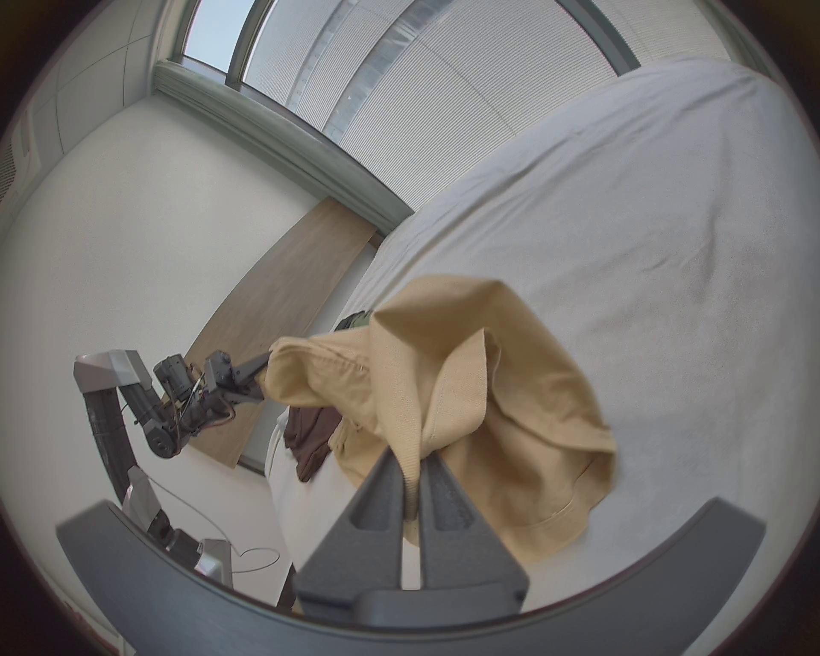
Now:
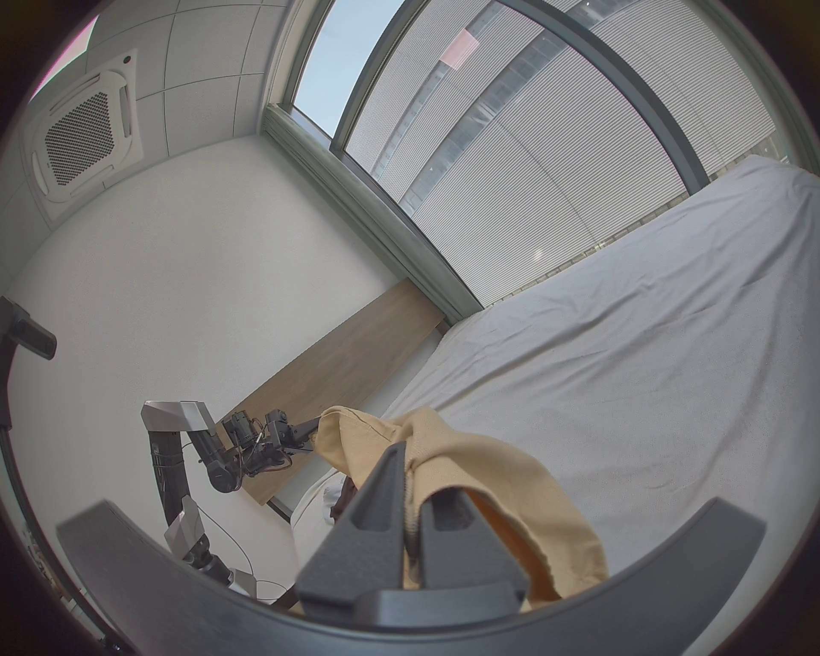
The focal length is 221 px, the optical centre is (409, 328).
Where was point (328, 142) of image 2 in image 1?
[223, 77]
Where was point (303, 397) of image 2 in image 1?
[240, 341]
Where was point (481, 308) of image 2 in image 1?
[412, 212]
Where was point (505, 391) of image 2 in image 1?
[439, 256]
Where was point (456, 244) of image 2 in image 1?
[375, 148]
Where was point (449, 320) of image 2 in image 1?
[381, 232]
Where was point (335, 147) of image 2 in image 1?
[231, 80]
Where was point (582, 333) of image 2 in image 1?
[513, 183]
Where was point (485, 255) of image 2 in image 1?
[408, 154]
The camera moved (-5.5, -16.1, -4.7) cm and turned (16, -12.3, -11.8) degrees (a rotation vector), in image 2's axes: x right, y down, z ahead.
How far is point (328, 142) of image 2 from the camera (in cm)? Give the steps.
In image 1: (223, 77)
Lens distortion: too large to triangulate
Depth by eye: about 138.8 cm
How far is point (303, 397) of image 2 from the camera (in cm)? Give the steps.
In image 1: (240, 341)
Lens distortion: too large to triangulate
Depth by eye: about 95.4 cm
